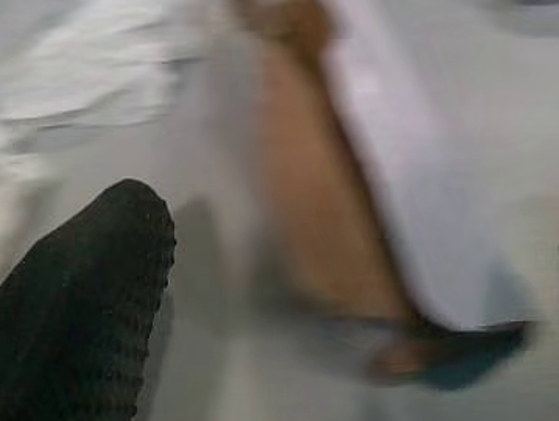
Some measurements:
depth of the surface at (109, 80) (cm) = 13.9
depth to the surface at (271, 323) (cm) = 10.2
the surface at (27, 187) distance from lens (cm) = 12.3
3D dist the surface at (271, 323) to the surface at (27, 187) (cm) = 5.6
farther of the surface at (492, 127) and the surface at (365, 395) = surface at (492, 127)
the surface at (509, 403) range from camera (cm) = 8.8
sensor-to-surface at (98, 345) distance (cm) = 7.3
